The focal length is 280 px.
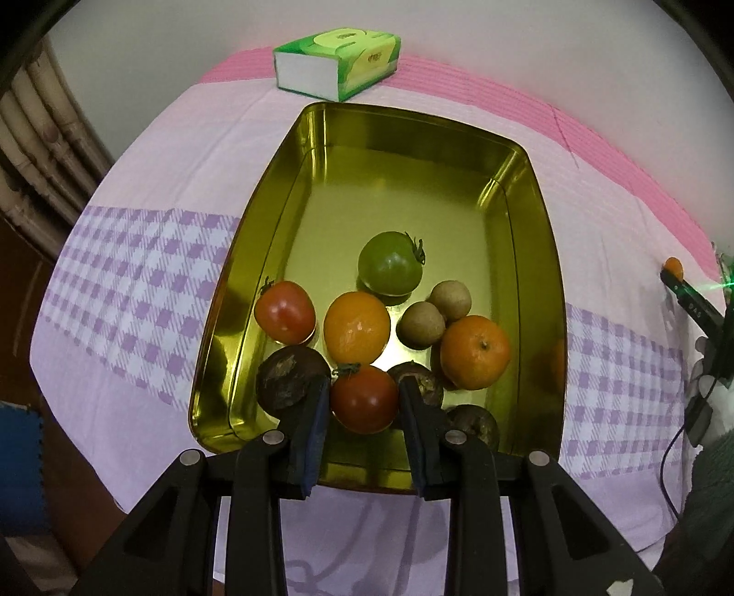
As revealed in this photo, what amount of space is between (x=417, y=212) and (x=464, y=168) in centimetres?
7.3

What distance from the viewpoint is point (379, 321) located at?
0.139m

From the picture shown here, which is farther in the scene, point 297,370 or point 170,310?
point 170,310

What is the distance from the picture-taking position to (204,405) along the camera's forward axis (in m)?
0.110

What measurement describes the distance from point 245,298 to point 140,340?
0.315 feet

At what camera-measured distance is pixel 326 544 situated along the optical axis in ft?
0.400

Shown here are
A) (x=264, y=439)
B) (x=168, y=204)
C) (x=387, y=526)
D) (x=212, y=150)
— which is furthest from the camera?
(x=212, y=150)

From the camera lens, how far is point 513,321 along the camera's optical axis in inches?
6.79

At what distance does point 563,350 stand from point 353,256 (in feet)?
0.448

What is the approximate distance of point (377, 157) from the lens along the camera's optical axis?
21.0 cm

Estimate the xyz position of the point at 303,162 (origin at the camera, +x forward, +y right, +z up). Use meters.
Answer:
(0.193, -0.048, 0.116)

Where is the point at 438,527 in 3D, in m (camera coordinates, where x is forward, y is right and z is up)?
(0.128, 0.044, -0.128)

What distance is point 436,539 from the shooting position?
125mm

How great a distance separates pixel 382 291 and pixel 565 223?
0.664ft

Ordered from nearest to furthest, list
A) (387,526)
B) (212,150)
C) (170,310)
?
(387,526) < (170,310) < (212,150)

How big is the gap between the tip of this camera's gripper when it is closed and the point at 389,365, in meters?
0.031

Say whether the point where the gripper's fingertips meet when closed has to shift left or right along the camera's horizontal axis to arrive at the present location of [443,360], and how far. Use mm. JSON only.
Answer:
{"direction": "right", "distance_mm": 42}

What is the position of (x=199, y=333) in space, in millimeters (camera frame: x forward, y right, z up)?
(156, -105, -13)

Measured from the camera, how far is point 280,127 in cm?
22.3

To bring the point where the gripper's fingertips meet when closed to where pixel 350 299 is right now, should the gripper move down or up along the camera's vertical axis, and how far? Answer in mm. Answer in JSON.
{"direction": "up", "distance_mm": 41}

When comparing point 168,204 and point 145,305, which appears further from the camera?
point 168,204

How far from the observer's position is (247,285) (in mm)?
148

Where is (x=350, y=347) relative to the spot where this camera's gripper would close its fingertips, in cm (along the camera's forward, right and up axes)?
(0.5, -0.7, 1.7)

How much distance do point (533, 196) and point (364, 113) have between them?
13.9 cm

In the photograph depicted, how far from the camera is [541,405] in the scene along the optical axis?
5.04 inches

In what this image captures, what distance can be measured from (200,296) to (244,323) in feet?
0.148

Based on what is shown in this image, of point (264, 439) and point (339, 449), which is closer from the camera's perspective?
point (264, 439)
